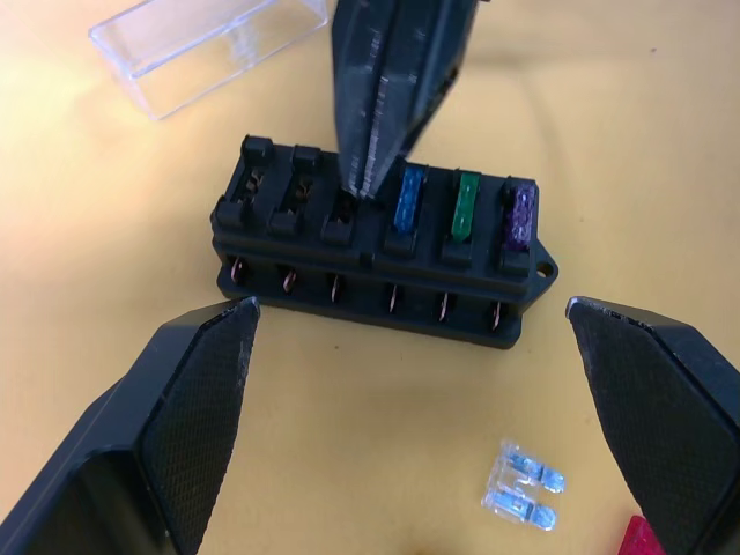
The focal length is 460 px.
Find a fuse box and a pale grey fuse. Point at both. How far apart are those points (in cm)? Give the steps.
Fuse box: at (382, 249), depth ~ 12.4 cm
Pale grey fuse: at (524, 486), depth ~ 11.8 cm
Offset across the image ~ 7.3 cm
Depth offset = 12.4 - 11.8 = 0.6 cm
Distance = sqrt(offset across the image**2 + depth offset**2) = sqrt(7.3**2 + 0.6**2) = 7.3 cm
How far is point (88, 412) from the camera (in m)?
0.06
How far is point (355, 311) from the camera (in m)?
0.14
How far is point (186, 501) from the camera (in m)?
0.07
